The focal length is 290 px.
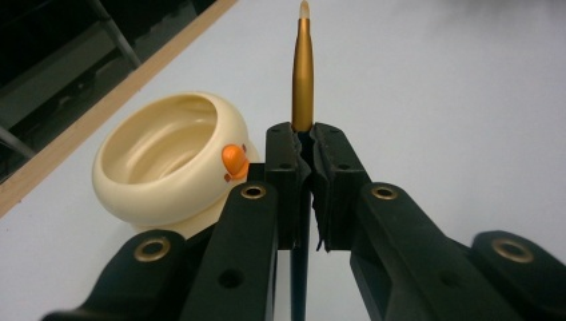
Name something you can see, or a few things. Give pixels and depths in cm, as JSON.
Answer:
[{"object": "small orange knob", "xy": [234, 159], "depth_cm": 16.6}, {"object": "cup", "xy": [164, 163], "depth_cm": 24.2}, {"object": "thin brush", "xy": [305, 74], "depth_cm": 10.6}]

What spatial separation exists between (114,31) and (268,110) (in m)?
1.769

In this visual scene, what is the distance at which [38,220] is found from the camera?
29.8 cm

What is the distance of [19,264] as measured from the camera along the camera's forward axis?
26.6 cm

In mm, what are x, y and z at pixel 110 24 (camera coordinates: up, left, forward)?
(770, 980, 1628)

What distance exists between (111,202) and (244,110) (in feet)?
0.668

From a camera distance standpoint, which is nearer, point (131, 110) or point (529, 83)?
point (529, 83)

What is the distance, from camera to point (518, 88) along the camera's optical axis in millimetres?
271

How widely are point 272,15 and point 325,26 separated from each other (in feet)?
0.380

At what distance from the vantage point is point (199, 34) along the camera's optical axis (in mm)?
550

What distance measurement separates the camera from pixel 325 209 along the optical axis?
0.087 meters

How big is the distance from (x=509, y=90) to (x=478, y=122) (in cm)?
5.4

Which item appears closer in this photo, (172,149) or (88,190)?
(172,149)

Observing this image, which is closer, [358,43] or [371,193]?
[371,193]

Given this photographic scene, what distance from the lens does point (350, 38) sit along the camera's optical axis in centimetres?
39.5

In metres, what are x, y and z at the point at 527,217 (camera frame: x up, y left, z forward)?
(-0.038, -0.166, 0.195)

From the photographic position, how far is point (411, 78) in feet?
1.029

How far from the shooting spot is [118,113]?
1.324 feet
